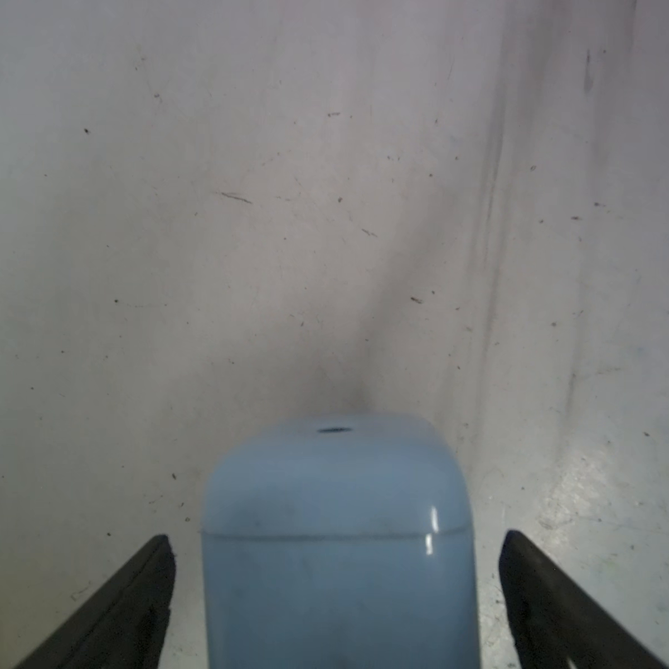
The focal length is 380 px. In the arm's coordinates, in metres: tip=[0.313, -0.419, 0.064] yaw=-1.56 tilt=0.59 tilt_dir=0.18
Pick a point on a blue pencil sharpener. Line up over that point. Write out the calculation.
Blue pencil sharpener: at (335, 481)
Spot straight below the gripper: (322, 549)
Offset right in the image ~ 0.006 m
Offset up in the image ~ 0.023 m
Image right, in the arm's axes = (cos(yaw), sin(yaw)) = (cos(-1.56), sin(-1.56)) = (0.011, -1.000)
Image up, in the arm's axes = (-sin(yaw), cos(yaw)) = (1.000, 0.011)
Move = offset right * image right + offset up * image up = 0.006 * (0.011, -1.000) + 0.023 * (1.000, 0.011) = (0.023, -0.006) m
Target = tip + move = (0.313, -0.419) + (0.023, -0.006) = (0.336, -0.425) m
Length of the move = sqrt(0.023**2 + (-0.006)**2) = 0.024 m
Lined up before moving (within 0.02 m)? 0.024 >= 0.02, so no
